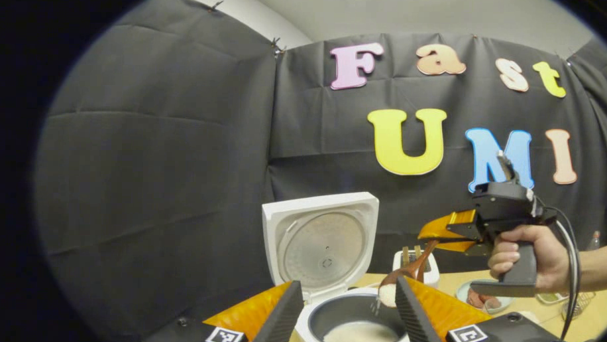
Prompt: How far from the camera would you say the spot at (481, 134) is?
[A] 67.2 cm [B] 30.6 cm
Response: [A]

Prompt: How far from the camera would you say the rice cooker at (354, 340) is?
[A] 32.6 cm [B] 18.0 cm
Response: [A]

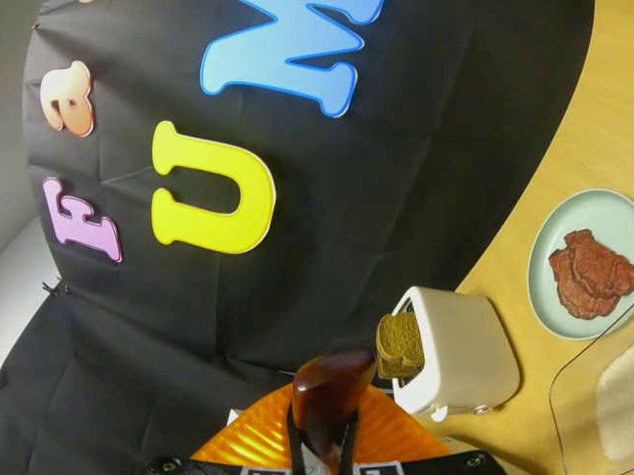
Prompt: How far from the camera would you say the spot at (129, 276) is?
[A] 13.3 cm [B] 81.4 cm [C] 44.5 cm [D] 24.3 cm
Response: [B]

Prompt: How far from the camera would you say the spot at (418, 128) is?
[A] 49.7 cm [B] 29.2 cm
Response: [A]

